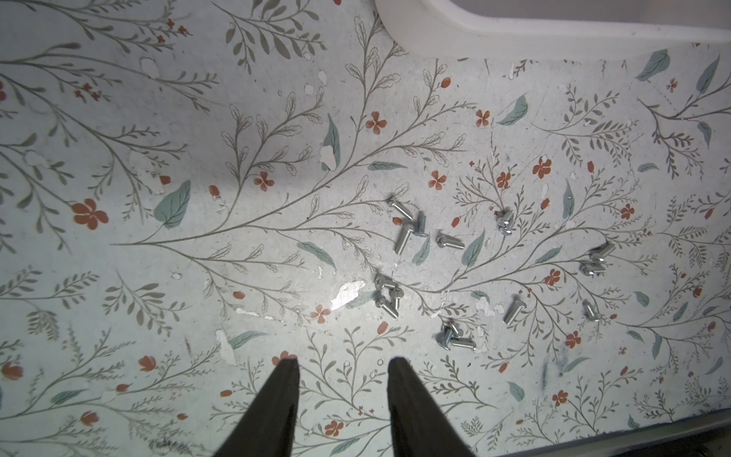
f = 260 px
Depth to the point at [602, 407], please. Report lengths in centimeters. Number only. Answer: 29.2
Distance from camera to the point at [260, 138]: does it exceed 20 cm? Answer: No
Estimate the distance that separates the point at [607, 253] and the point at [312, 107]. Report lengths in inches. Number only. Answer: 10.9
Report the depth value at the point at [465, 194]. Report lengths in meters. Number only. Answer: 0.206
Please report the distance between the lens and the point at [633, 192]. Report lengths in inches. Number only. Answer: 9.5
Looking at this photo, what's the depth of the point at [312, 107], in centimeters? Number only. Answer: 16.9
